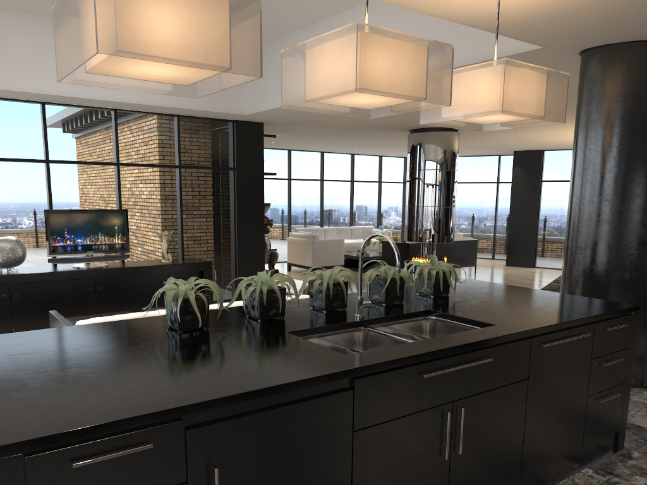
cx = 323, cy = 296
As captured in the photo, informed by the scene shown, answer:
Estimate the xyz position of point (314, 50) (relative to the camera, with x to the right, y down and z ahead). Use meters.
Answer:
(-0.04, -1.02, 2.33)

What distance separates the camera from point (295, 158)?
13.7 metres

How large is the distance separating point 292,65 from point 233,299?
42.6 inches

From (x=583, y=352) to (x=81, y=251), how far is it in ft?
19.7

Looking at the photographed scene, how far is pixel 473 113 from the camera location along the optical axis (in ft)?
9.19

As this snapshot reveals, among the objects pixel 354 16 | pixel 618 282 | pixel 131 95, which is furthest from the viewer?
pixel 131 95

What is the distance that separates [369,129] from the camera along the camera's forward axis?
30.5ft

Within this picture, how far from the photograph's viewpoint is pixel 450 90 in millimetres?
2443

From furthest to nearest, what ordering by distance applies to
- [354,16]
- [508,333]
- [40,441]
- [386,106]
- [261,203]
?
[261,203] > [354,16] > [386,106] > [508,333] > [40,441]

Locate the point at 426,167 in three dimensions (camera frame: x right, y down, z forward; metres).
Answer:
(1.67, -2.08, 9.05)

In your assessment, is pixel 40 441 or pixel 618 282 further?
pixel 618 282

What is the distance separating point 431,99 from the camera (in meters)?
2.39

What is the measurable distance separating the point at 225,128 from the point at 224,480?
7.38 meters

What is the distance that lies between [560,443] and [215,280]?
21.3 ft

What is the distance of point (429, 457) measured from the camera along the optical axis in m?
2.21

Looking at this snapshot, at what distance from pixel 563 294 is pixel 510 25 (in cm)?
176

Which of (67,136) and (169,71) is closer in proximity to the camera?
(169,71)

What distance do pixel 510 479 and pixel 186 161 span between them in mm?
6724

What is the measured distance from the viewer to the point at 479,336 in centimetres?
236

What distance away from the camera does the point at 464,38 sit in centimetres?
466

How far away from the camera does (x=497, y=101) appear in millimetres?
2684

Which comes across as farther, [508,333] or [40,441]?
[508,333]

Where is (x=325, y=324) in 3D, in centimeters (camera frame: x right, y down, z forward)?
(1, 13, 255)
